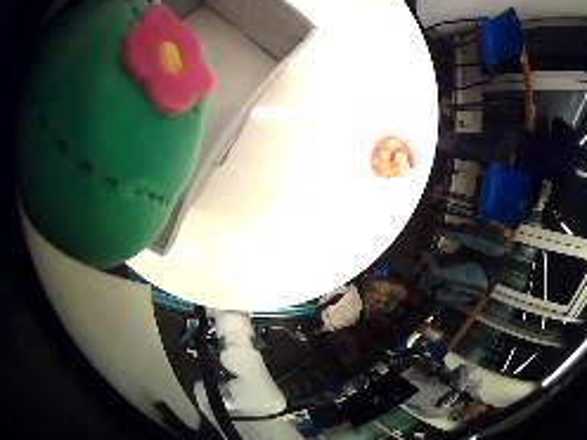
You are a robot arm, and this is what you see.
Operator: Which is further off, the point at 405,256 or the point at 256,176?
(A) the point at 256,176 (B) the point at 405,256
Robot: (B)
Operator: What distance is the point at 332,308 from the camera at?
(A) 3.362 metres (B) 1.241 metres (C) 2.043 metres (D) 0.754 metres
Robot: (B)
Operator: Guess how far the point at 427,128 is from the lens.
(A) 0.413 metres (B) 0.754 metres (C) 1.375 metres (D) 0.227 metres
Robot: (A)
